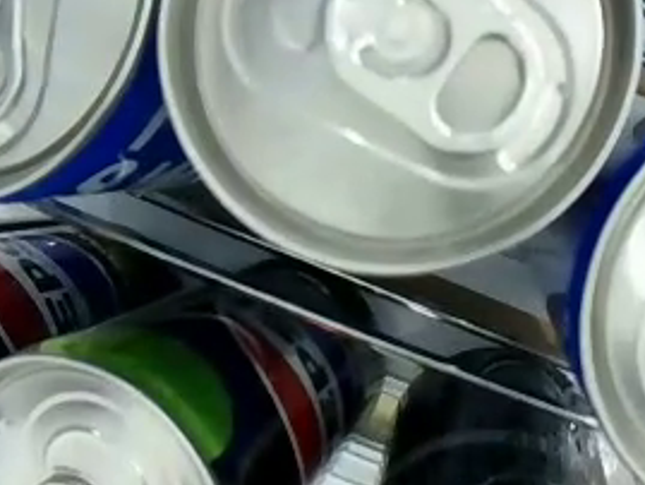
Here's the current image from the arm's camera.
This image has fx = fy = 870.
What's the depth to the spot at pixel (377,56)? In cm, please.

9.0 centimeters

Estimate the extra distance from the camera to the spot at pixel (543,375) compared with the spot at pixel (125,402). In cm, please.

5.7 centimeters

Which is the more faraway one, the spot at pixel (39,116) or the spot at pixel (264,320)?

the spot at pixel (264,320)

